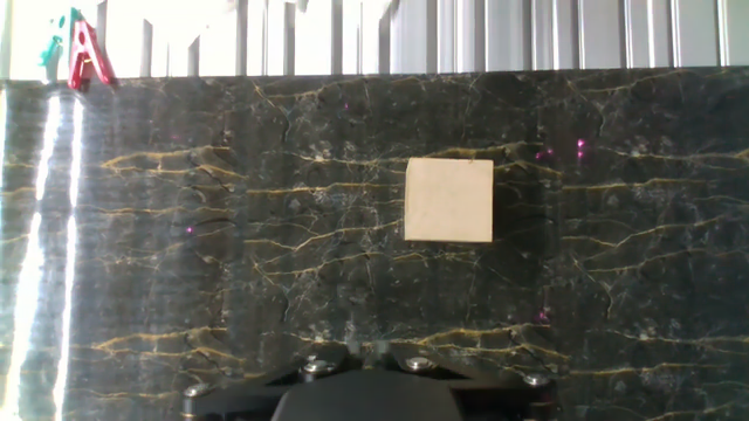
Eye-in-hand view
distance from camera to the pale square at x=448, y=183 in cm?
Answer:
Roughly 37.4 centimeters.
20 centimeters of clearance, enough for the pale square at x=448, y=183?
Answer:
Yes
